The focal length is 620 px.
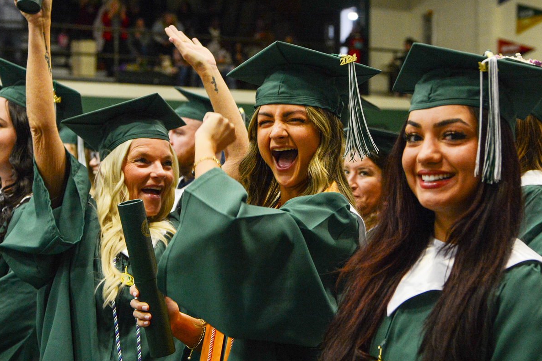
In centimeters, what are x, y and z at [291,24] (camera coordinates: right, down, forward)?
(46, -360, 1425)

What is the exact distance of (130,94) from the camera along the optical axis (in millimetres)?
10512

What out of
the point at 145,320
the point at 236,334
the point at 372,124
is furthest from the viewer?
the point at 372,124

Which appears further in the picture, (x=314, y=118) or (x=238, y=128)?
(x=238, y=128)

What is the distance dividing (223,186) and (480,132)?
673 millimetres

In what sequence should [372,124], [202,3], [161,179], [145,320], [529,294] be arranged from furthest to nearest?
[202,3] > [372,124] > [161,179] > [145,320] > [529,294]

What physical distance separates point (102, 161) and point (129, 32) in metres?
9.07

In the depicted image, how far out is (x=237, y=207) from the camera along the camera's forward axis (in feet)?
5.21

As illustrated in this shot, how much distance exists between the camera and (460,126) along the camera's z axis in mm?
1578

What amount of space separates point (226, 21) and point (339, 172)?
12.8 m

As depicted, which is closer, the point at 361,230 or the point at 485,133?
the point at 485,133

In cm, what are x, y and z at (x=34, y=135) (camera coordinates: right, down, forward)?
(-92, -18, 239)

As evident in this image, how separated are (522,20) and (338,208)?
10943mm

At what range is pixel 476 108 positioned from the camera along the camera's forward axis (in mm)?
1586

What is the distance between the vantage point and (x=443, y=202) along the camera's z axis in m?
1.60

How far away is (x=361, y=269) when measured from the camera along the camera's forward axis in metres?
1.76

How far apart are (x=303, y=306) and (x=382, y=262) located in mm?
249

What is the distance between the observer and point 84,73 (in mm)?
11266

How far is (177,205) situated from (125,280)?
0.77 metres

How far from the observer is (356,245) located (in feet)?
6.41

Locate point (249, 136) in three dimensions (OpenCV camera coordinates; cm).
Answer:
(-8, -16, 233)

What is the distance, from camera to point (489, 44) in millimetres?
11679
